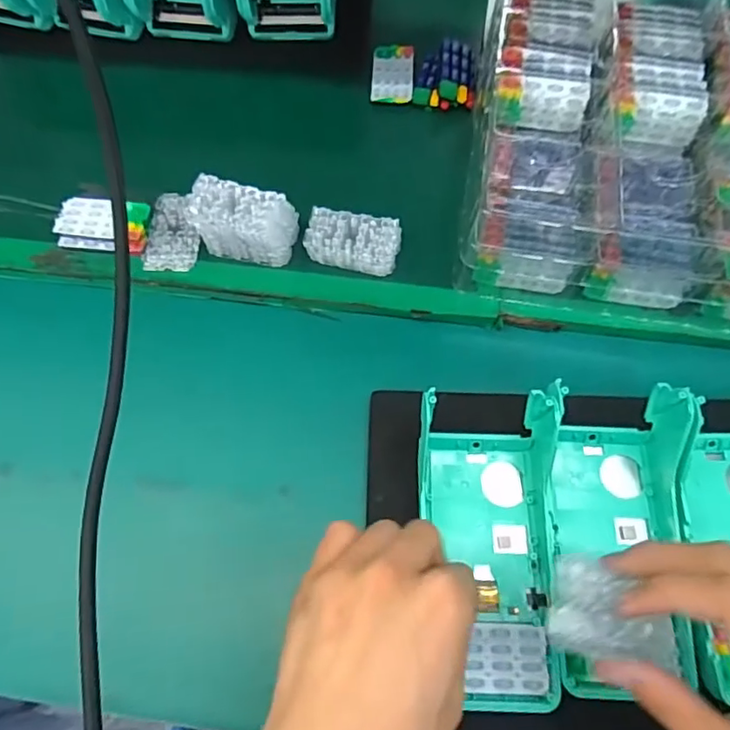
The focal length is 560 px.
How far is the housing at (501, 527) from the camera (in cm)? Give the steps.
Opposite edges: (531, 391), (525, 712)
Physical span ≈ 18.9 cm
Span in the image = √((531 − 525)² + (712 − 391)²) = 321 px
Distance from the camera = focal length × physical span / span in the image = 560 × 18.9 / 321 = 33.0 cm
